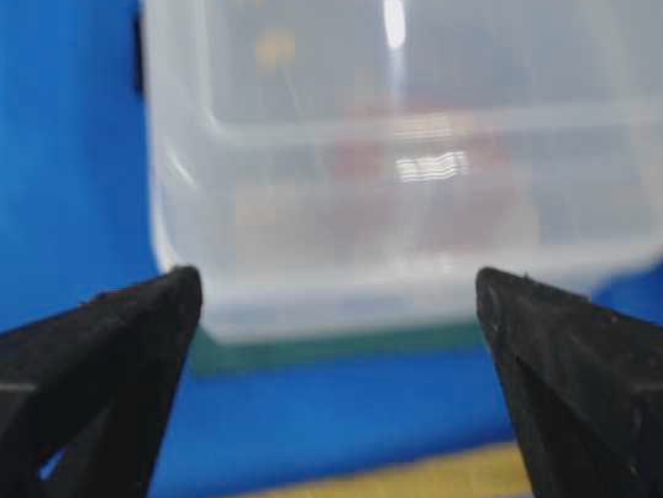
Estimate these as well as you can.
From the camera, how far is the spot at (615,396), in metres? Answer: 0.099
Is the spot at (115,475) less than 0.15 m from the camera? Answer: yes
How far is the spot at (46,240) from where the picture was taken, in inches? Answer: 14.4
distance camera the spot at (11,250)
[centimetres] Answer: 36.2
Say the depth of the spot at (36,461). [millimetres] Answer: 92
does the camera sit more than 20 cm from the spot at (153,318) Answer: no
